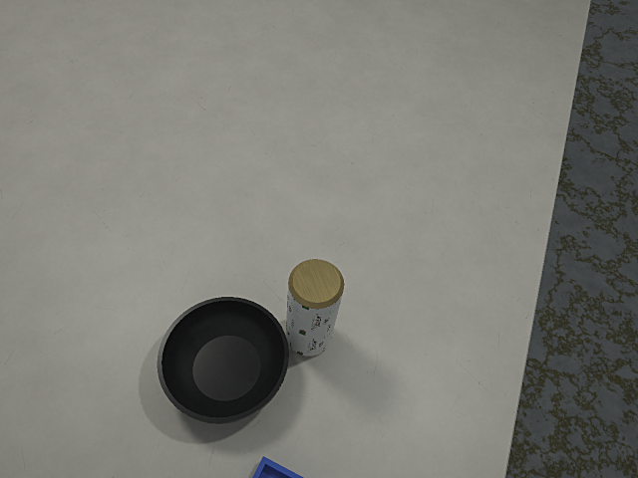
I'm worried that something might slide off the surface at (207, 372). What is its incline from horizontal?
0°
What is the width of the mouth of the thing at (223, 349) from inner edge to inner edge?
12.6 cm
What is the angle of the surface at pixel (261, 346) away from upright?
57°
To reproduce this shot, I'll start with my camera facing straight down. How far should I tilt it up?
34°
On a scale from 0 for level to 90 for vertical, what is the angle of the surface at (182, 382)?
39°
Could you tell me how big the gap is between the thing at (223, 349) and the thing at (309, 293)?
0.5 cm
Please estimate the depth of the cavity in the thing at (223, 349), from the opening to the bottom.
3.8 cm
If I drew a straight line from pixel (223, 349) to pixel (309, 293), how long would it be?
15.9 cm
